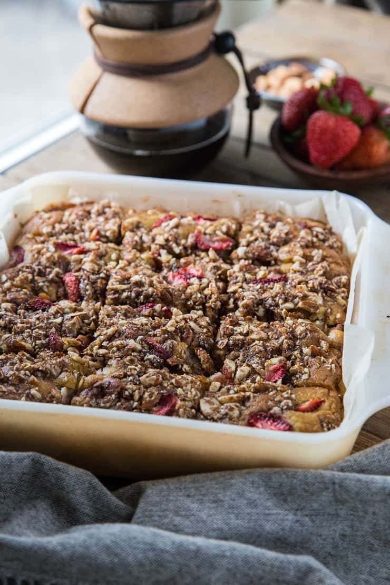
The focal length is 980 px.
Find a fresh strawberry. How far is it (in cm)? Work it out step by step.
Location: (330, 138)
Endpoints: (315, 166), (342, 116)
Size in the image = sqrt((342 - 315)^2 + (166 - 116)^2) = 57 px
Actual size ≈ 4.6 cm
Distance = focal length * actual size / size in the image = 980 * 4.6 / 57 = 79.1 cm
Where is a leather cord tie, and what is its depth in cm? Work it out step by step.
Location: (215, 46)
Endpoints: (95, 52), (259, 95)
Size in the image = sqrt((259 - 95)^2 + (95 - 52)^2) = 170 px
Actual size ≈ 13.6 cm
Distance = focal length * actual size / size in the image = 980 * 13.6 / 170 = 78.4 cm
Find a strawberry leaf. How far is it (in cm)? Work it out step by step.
Location: (339, 107)
Endpoints: (318, 96), (365, 121)
Size in the image = sqrt((365 - 318)^2 + (121 - 96)^2) = 53 px
Actual size ≈ 4.4 cm
Distance = focal length * actual size / size in the image = 980 * 4.4 / 53 = 81.4 cm
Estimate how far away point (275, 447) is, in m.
0.598
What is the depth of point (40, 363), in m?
0.635
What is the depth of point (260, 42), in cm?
107.3
